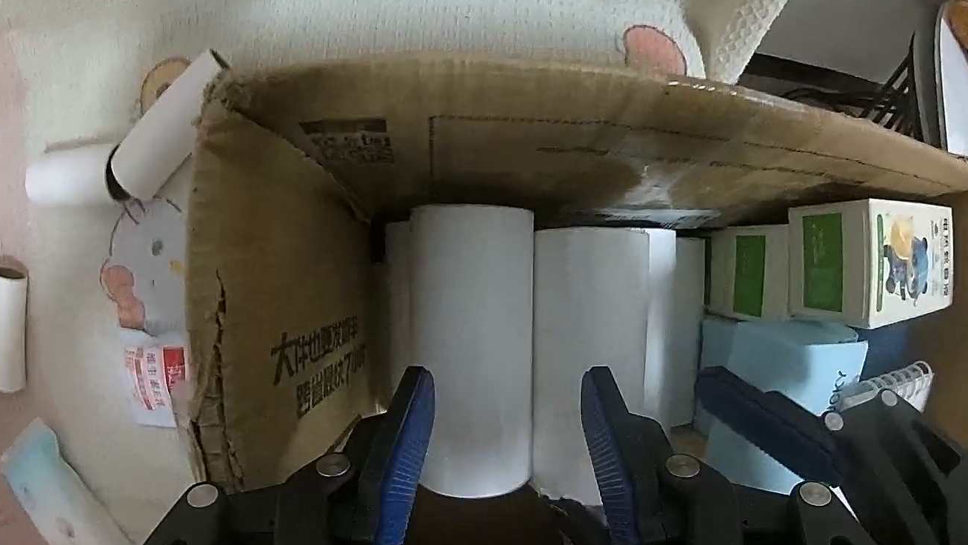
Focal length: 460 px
Reading the photo as a north-up map, which of the cardboard tube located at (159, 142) or the white paper roll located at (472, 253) would you reach first when walking in from its southern edge?
Answer: the white paper roll
If a waterline drawn on the image rose steadily from its bottom edge, which of the white paper roll or the cardboard tube would it reach first?
Answer: the white paper roll
Which side of the cardboard tube, left or right from the camera's view, can a gripper come in from sideways with no risk of bumping the white paper roll?
Answer: left
Which way do you tap the white paper roll, left or right in this view, to close the gap between it and the cardboard tube?
Answer: left
